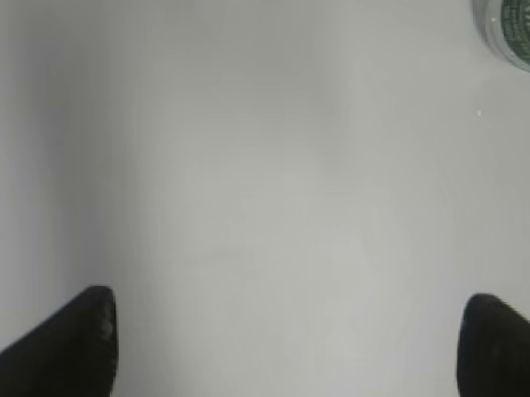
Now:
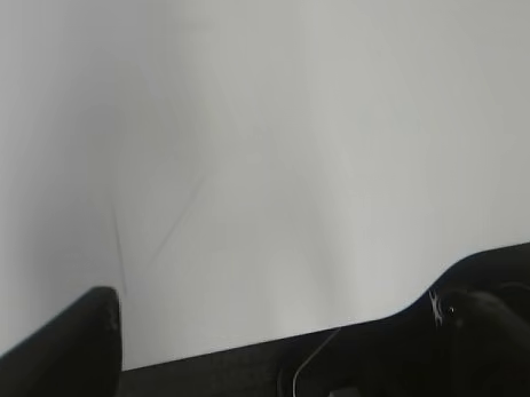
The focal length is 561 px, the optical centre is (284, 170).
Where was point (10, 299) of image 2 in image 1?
out of view
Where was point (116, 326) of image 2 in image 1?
on the gripper
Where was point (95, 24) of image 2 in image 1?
[118, 254]
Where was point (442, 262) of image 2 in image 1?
out of view
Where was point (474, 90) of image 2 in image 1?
hidden
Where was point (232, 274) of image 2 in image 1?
out of view
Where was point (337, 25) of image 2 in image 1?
[364, 252]
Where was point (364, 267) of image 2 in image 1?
out of view
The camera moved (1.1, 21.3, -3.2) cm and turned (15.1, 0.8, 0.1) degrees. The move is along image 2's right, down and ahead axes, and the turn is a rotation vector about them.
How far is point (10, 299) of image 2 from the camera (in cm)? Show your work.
Match in image 1: out of view, so can't triangulate
Estimated depth ≈ 30.4 cm
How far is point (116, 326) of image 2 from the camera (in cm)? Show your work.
Match in image 1: it moves with the camera, so can't triangulate
Estimated depth ≈ 11.7 cm
